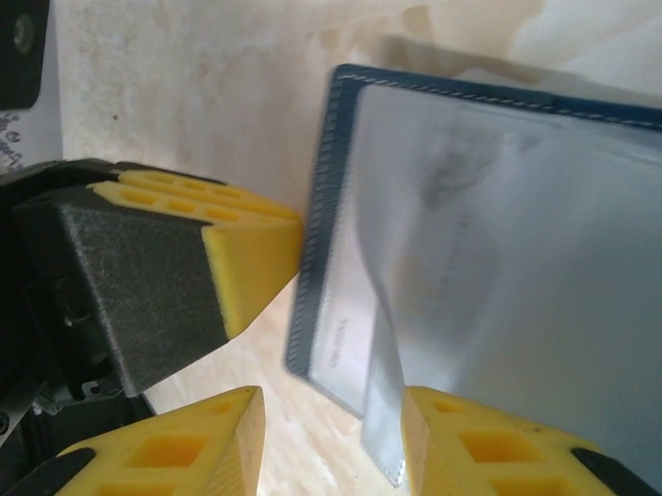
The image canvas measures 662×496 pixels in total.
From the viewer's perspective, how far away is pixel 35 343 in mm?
112

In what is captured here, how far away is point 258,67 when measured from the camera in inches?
6.76

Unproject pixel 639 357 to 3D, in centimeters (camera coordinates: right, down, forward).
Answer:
(6.2, 2.1, 8.1)

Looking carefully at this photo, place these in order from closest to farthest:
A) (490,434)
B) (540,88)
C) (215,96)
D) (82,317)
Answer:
(490,434) → (540,88) → (82,317) → (215,96)

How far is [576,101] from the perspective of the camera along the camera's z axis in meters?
0.084

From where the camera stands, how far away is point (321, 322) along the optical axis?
13.1cm

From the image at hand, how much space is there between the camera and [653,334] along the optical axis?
79mm

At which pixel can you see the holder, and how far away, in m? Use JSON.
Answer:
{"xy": [486, 207], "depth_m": 0.092}

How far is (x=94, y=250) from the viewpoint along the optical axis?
0.330 feet

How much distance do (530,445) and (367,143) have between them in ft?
0.262

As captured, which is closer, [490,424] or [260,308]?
[490,424]

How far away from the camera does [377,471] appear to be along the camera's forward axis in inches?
5.74

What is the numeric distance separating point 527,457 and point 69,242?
109 millimetres

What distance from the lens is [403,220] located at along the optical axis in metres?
0.107

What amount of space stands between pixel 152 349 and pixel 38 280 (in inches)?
1.37

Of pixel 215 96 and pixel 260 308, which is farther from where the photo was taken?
pixel 215 96

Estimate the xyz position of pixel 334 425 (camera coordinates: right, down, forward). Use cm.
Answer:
(0.1, 6.9, 16.1)

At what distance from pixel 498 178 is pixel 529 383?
0.048 metres
